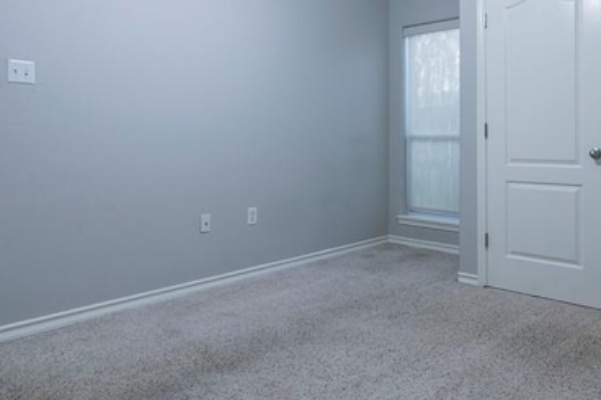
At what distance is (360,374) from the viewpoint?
2.21 m

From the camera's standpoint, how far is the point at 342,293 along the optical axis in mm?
3364

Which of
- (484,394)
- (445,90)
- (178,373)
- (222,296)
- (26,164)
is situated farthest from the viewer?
(445,90)

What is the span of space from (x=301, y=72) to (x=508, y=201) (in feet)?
6.07

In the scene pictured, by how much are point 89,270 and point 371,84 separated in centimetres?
272

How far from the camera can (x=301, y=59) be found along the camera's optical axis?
13.1ft

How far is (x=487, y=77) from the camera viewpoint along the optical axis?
321cm

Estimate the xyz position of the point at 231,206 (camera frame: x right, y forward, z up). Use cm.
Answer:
(-46, 367, -3)

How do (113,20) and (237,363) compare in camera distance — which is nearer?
(237,363)

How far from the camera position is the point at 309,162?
13.5 ft

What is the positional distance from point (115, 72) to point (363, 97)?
2172mm

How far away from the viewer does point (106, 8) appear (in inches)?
117

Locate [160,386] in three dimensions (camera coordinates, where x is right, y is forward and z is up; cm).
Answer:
(-53, 222, -72)

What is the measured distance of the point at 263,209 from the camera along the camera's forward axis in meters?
3.86

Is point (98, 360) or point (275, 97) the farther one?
point (275, 97)

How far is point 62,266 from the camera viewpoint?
297cm

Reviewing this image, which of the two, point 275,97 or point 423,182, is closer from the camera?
point 275,97

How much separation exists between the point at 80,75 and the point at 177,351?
1.54m

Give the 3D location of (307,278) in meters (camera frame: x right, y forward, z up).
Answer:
(0.07, 3.74, -0.54)

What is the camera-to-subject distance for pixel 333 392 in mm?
2071

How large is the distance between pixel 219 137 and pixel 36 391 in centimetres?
181

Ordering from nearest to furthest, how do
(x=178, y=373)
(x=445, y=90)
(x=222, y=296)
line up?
(x=178, y=373) < (x=222, y=296) < (x=445, y=90)

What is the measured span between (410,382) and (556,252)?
1.46 meters
